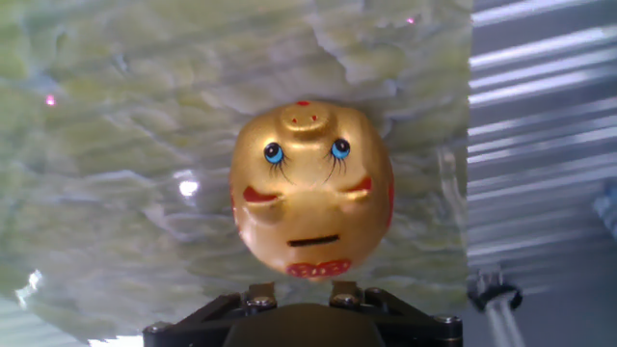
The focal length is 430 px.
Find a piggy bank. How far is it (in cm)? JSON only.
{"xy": [311, 179], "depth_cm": 28.5}
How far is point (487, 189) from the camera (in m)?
0.46
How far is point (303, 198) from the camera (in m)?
0.29
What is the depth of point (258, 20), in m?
0.30
